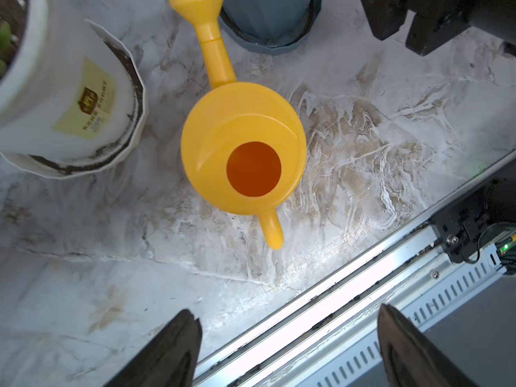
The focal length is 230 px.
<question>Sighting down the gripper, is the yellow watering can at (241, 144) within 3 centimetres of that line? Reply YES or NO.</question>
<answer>NO</answer>
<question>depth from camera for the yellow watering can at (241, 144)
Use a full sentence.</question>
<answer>The camera is separated from the yellow watering can at (241, 144) by 16.8 centimetres.</answer>
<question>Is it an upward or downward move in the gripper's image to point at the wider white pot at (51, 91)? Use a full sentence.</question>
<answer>To aim directly at the wider white pot at (51, 91), the end effector must shift, in its own camera frame, up.</answer>
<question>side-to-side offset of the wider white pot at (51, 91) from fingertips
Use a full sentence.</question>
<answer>The lateral shift required before the jaws line up with the wider white pot at (51, 91) is 16.4 centimetres to the left.</answer>
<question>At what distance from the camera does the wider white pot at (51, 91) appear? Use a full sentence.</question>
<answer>The wider white pot at (51, 91) has a depth from the camera of 16.0 centimetres.</answer>
